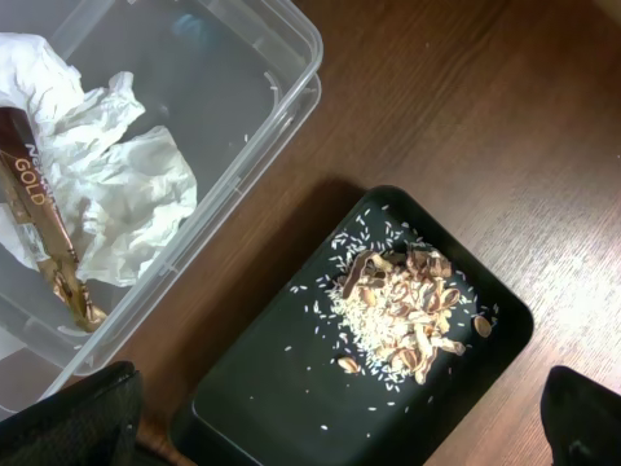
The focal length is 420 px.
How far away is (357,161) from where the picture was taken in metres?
0.368

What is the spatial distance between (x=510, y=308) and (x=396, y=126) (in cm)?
18.9

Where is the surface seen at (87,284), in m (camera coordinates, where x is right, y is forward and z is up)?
(-0.176, 0.344, -0.040)

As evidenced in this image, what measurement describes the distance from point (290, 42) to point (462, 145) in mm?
174

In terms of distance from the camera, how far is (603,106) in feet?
1.227

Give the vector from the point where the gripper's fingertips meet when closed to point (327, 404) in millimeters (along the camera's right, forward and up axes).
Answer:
(10, 280, -119)

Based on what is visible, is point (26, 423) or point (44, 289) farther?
point (44, 289)

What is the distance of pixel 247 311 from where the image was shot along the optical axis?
37.0cm

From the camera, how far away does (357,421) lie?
377 mm

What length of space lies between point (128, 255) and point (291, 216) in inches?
5.17

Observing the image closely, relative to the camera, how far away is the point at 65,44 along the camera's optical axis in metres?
0.356

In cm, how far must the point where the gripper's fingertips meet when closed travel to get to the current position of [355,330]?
28.1

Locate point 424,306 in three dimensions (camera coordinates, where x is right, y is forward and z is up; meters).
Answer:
(0.100, 0.361, -0.064)

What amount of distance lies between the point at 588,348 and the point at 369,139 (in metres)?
0.290

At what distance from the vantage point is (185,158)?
36.2cm

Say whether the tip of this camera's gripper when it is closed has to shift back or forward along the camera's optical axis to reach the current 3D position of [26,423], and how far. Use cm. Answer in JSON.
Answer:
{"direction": "back", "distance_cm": 2.7}

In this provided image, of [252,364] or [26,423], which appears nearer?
[26,423]

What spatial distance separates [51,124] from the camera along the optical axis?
0.318m

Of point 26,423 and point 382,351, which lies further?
point 382,351

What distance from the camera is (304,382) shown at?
0.373 metres

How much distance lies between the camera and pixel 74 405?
0.248 feet

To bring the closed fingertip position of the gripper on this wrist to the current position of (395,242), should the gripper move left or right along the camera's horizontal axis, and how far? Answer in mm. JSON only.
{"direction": "right", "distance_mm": 68}

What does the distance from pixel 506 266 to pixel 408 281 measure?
10.1 centimetres

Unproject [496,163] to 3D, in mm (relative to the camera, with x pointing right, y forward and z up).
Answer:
(170, 373, 63)
